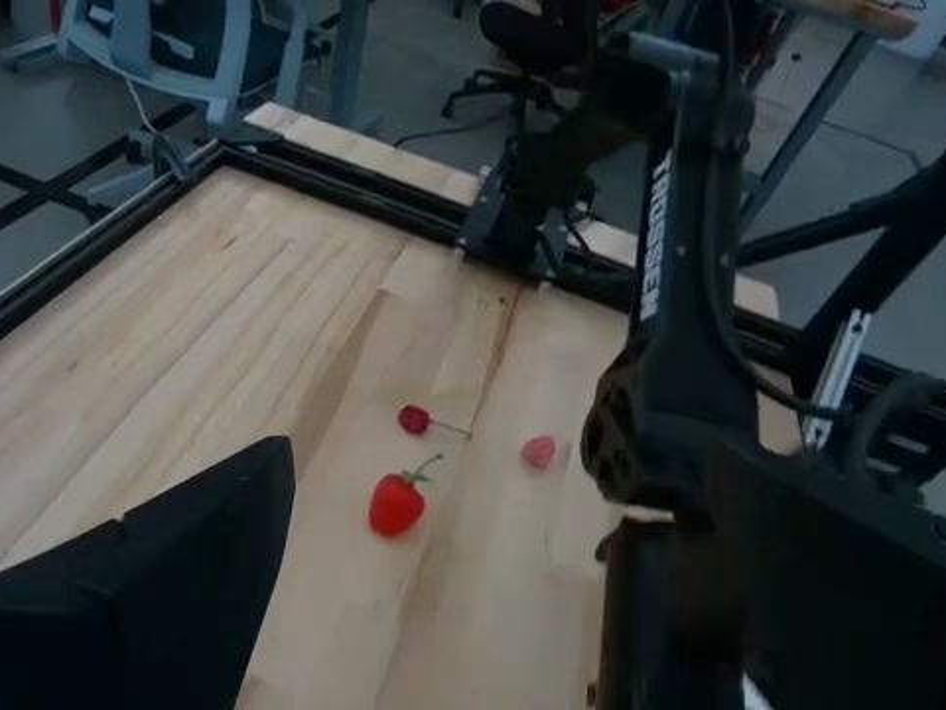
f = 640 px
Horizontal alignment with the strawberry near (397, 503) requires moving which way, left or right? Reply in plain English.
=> With respect to the fingers, the strawberry near (397, 503) is located on the left.
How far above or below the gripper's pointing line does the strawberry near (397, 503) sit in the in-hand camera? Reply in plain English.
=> In end-effector coordinates, the vertical delta from the gripper's pointing axis to the strawberry near (397, 503) is 206 millimeters down.
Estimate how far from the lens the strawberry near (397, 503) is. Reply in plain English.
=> Along the camera's viewing axis, the strawberry near (397, 503) is 473 millimeters out.
